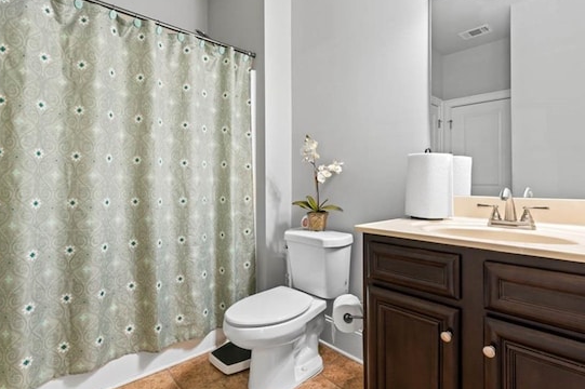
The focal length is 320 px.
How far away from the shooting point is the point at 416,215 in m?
1.41

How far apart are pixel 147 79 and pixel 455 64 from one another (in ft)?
5.02

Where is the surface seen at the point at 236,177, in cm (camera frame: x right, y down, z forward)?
(-35, -11, 202)

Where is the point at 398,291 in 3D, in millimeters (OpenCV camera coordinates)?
(378, 341, 1147)

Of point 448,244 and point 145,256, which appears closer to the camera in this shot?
point 448,244

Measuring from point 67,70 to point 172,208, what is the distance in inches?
31.7

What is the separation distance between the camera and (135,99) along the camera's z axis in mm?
1663

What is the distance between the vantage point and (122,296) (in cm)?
164

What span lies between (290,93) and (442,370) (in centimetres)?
178

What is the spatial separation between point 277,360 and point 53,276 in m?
1.08

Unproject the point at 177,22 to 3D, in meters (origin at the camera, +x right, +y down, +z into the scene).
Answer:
(-0.88, -1.33, 2.43)

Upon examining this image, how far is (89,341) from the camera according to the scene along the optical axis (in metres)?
1.54

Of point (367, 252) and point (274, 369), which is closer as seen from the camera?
point (367, 252)

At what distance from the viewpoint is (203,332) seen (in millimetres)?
1911

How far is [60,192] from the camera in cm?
146

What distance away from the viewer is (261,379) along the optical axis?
5.14 ft

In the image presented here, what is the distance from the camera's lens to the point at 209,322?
1939mm

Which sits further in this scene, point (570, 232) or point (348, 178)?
point (348, 178)

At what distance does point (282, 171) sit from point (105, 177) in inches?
40.5

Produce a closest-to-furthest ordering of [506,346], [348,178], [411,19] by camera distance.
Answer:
1. [506,346]
2. [411,19]
3. [348,178]

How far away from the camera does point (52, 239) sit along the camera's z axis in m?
1.45

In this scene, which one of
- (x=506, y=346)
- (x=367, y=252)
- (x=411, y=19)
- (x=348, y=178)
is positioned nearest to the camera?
(x=506, y=346)

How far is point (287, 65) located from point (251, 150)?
2.13 ft
